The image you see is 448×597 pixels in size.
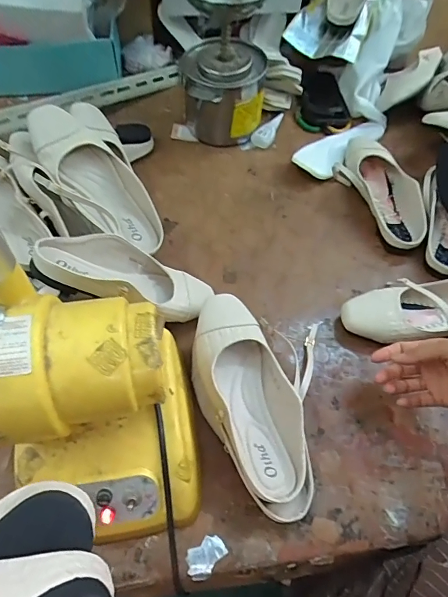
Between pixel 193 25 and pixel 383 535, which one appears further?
pixel 193 25

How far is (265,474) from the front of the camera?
0.423 meters

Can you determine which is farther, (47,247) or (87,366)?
(47,247)

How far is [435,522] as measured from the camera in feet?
1.429

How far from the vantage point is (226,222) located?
2.162 ft

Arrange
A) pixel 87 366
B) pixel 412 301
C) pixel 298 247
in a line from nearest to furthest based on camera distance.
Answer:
pixel 87 366
pixel 412 301
pixel 298 247

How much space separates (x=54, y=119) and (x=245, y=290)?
13.56 inches

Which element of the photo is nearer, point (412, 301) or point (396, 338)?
point (396, 338)

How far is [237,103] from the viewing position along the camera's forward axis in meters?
0.684

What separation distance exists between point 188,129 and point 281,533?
66.1 centimetres

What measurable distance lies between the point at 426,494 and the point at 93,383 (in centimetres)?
38.2

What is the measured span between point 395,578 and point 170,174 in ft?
2.106

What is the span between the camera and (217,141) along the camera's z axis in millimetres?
742

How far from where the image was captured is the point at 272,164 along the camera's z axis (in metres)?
0.730

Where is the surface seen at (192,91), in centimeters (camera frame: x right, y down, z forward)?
(-5.1, -32.6, 67.1)

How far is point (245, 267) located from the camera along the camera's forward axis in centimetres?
61.5

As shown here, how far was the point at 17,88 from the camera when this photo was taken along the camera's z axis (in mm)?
808

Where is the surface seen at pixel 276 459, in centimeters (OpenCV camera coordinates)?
(5.6, 17.2, 43.3)

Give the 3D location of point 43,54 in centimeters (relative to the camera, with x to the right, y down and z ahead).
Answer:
(-32.5, -43.6, 75.3)

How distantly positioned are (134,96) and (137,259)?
1.468 ft

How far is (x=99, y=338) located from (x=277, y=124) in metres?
0.587

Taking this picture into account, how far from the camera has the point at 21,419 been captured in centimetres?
30.9

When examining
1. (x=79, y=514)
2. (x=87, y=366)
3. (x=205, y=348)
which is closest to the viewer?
(x=79, y=514)
